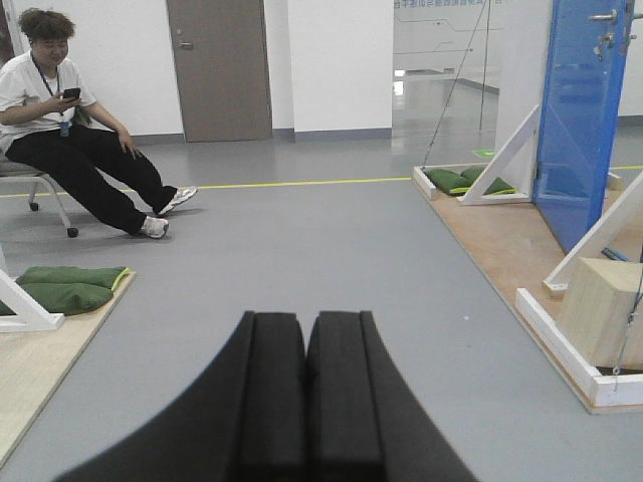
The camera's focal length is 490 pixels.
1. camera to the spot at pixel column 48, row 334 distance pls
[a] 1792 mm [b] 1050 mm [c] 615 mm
[a] 1792 mm
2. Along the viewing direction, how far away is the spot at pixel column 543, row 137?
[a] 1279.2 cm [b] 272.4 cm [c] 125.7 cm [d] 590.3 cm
[b] 272.4 cm
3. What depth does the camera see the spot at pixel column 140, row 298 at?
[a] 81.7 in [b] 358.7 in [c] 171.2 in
[a] 81.7 in
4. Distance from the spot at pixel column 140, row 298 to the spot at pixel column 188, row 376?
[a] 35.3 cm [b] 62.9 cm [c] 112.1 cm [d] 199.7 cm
[b] 62.9 cm
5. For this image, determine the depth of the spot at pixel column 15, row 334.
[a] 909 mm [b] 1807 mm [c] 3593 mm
[b] 1807 mm
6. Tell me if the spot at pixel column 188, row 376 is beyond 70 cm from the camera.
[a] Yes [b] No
[a] Yes
